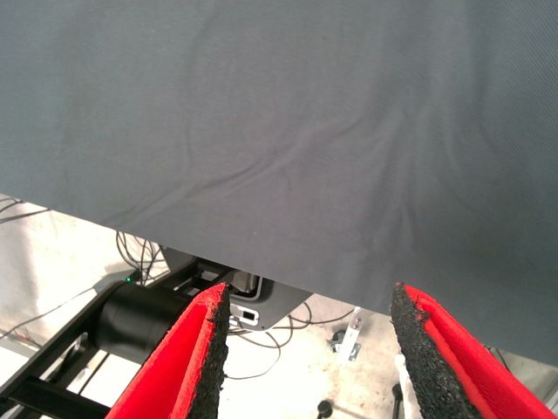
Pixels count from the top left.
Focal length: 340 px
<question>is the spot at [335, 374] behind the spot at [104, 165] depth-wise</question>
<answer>yes</answer>
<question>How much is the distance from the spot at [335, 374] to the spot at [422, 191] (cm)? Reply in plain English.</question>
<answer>A string stretched from the spot at [335, 374] to the spot at [422, 191] would measure 158.8 centimeters.</answer>
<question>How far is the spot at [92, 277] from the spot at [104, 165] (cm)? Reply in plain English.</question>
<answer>The spot at [92, 277] and the spot at [104, 165] sit about 183.4 centimeters from each other.</answer>
